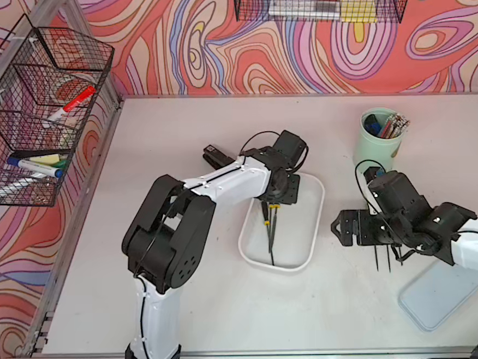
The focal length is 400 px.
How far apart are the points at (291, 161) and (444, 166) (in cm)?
48.7
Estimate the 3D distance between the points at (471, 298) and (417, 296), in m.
0.112
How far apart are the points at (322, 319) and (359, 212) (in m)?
0.258
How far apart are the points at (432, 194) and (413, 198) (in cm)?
40.9
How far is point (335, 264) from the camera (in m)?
0.902
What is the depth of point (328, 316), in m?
0.834
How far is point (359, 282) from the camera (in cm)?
88.0
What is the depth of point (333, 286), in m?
0.869
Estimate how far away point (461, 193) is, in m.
1.017
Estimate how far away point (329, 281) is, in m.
0.874
